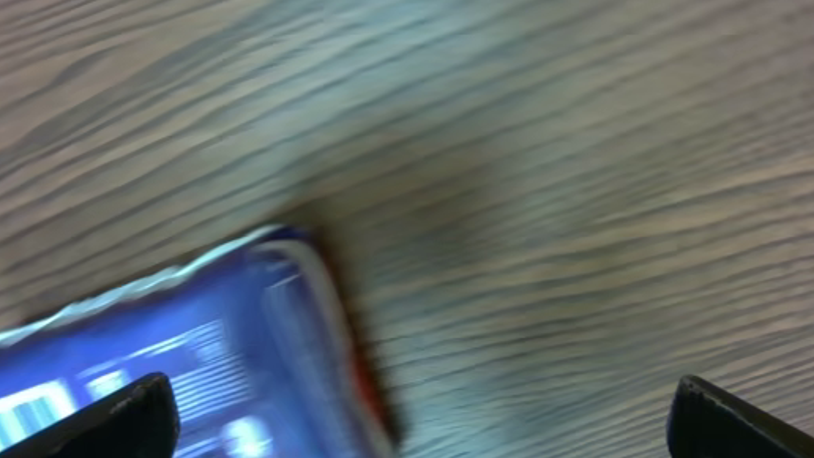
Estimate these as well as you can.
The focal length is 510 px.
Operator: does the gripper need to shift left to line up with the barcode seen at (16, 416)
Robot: Yes
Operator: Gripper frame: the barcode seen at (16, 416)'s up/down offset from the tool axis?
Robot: 4.9 centimetres down
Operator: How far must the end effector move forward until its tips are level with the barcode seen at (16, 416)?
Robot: 4.2 centimetres
